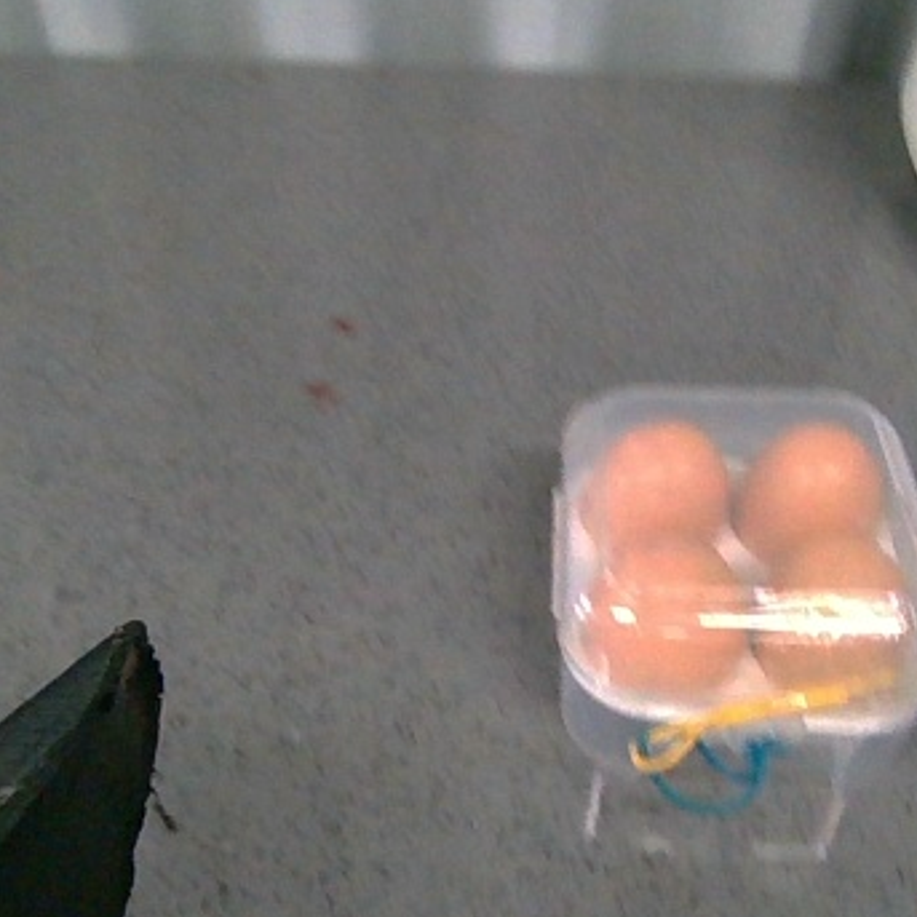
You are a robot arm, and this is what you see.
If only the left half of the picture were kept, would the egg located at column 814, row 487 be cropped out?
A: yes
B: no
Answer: A
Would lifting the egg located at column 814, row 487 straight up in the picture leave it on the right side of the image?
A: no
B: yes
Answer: B
